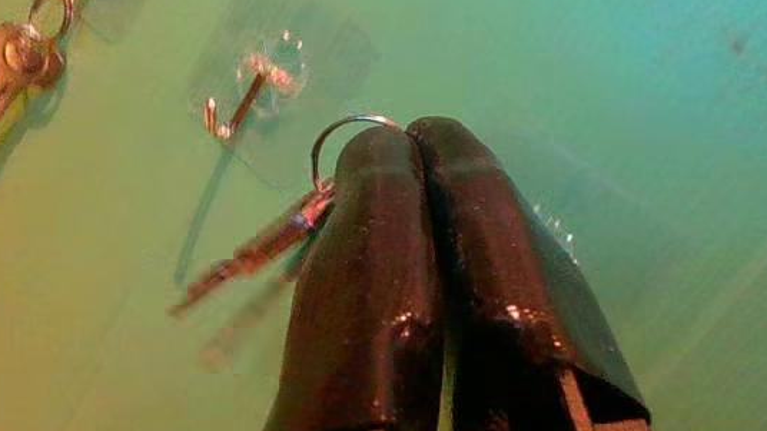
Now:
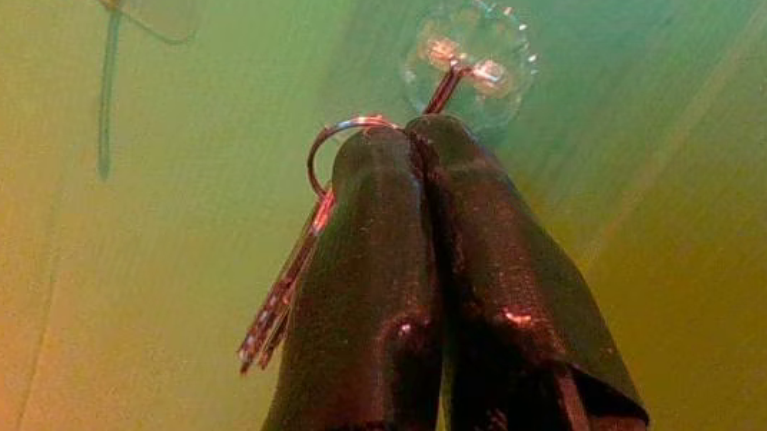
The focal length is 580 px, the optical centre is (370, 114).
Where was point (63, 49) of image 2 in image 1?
[173, 170]
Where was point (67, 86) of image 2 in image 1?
[167, 201]
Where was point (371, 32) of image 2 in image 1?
hidden
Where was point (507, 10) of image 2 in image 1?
[557, 225]
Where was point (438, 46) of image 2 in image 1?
hidden
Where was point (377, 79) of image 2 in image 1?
hidden
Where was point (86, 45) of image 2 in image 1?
[195, 171]
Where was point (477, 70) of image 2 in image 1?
hidden
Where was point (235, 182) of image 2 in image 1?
hidden
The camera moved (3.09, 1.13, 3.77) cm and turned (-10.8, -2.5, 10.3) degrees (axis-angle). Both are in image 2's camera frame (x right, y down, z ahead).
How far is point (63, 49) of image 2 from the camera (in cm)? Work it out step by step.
Match in image 1: (173, 170)
Lens distortion: small
Without the rotation = (173, 170) rotated by (10.8, 2.5, -10.3) degrees = (205, 92)
Disparity in x = 205 − 63 = 142 px
Pixels from centre = 205 − 370 = -165 px
Depth = (focal length × move right − pixels from centre × move ahead) ÷ disparity = (580 × 3.09 − (-165) × 3.77) ÷ 142 = (1792.2 − (-622.05)) ÷ 142 = 2414.25 ÷ 142 = 17.0 cm
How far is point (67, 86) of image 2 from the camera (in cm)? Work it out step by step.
Match in image 1: (167, 201)
Lens distortion: small
Without the rotation = (167, 201) rotated by (10.8, 2.5, -10.3) degrees = (206, 123)
Disparity in x = 206 − 67 = 139 px
Pixels from centre = 206 − 370 = -164 px
Depth = (focal length × move right − pixels from centre × move ahead) ÷ disparity = (580 × 3.09 − (-164) × 3.77) ÷ 139 = (1792.2 − (-618.28)) ÷ 139 = 2410.48 ÷ 139 = 17.3 cm
